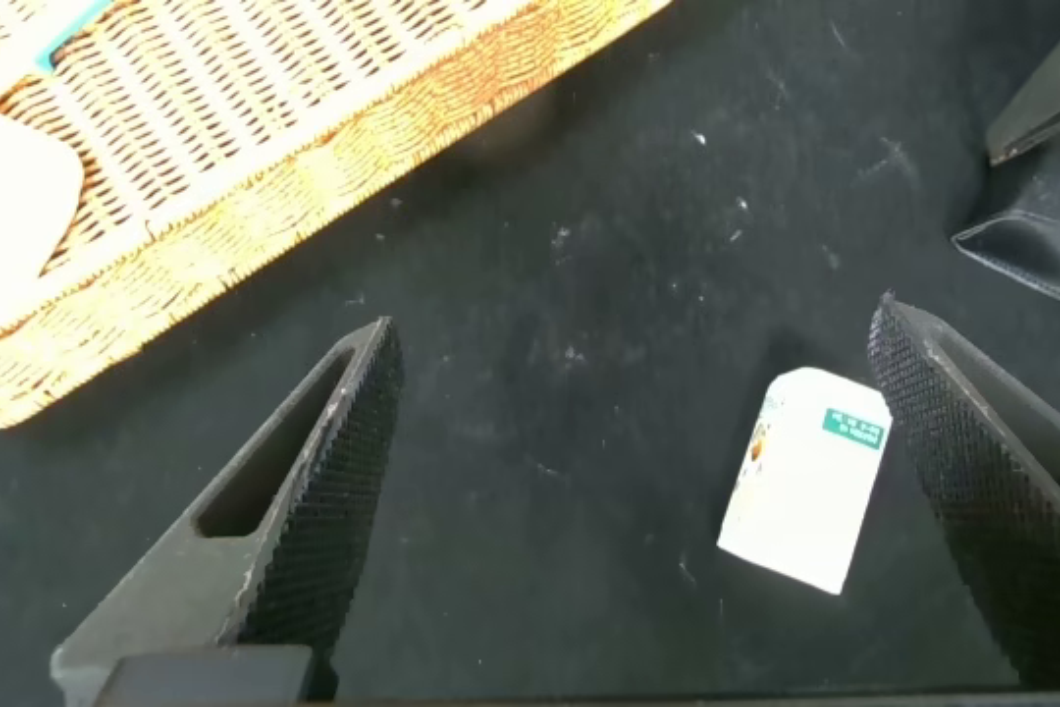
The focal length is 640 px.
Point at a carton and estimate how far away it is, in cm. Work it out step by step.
Location: (805, 478)
Endpoints: (777, 569), (842, 376)
Apparent span = √((842 − 777)² + (569 − 376)²) = 204 px
Actual span ≈ 7.8 cm
Depth = focal length × actual span / apparent span = 640 × 7.8 / 204 = 24.5 cm
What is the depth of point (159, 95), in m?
0.286
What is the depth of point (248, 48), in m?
0.291
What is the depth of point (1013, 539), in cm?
8.1
